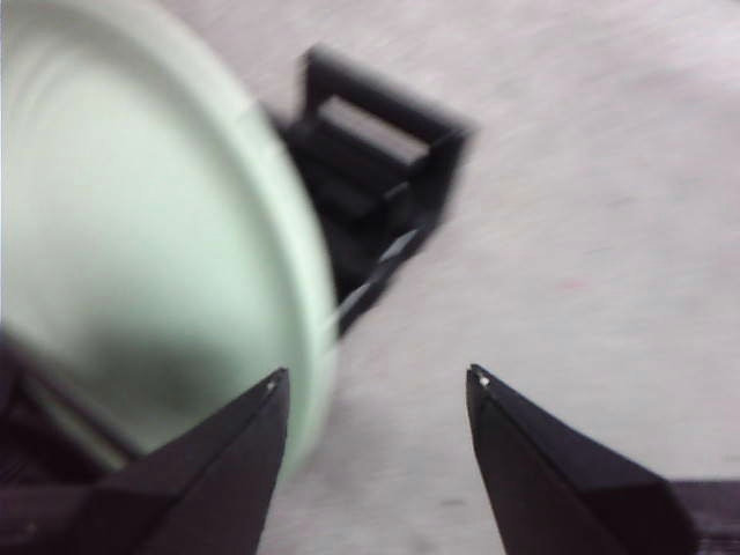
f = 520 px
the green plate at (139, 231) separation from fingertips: 12.3 cm
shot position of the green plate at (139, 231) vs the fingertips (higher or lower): higher
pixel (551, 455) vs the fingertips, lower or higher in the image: lower
